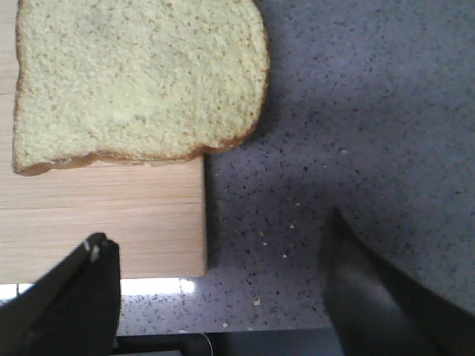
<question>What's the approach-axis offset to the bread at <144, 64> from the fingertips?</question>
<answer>0.131 meters</answer>
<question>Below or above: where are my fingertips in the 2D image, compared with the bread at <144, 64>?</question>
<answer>below</answer>
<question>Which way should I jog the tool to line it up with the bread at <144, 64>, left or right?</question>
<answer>left</answer>
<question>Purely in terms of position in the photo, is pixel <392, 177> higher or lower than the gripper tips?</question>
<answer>higher</answer>
